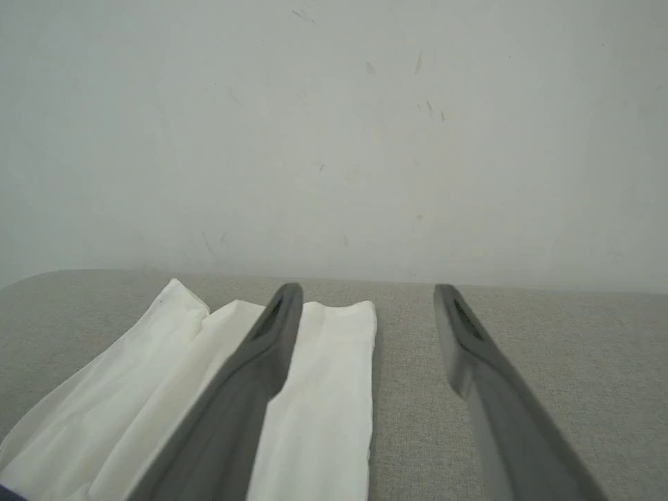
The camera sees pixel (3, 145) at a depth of 65.0 cm.
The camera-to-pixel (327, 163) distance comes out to 52.7 cm.
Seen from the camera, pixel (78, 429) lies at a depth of 28.4 cm.
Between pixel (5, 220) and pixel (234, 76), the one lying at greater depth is pixel (5, 220).
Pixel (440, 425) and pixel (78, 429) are 28.5 cm apart.
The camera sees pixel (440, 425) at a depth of 25.4 cm.
